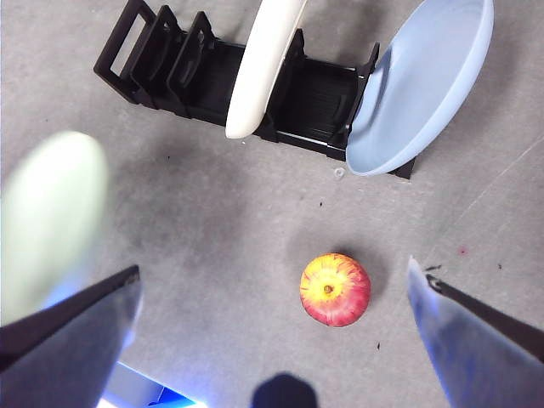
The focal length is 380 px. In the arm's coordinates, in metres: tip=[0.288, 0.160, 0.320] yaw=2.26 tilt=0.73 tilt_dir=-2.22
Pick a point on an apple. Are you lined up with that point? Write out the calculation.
Apple: pixel (336, 290)
Going straight down, the gripper lands at: (332, 318)
Error right in the image ≈ 0.008 m
Error up in the image ≈ 0.023 m
Image right, in the arm's axes = (cos(yaw), sin(yaw)) = (cos(2.26), sin(2.26)) = (-0.636, 0.772)
Image up, in the arm's axes = (-sin(yaw), cos(yaw)) = (-0.772, -0.636)
Move = error right × image right + error up × image up = 0.008 × (-0.636, 0.772) + 0.023 × (-0.772, -0.636) = (-0.023, -0.008) m
Target = tip + move = (0.288, 0.160) + (-0.023, -0.008) = (0.265, 0.152) m
Distance to move = √((-0.023)² + (-0.008)²) = 0.024 m
Lined up (within 0.02 m)? 0.024 ≥ 0.02, so no
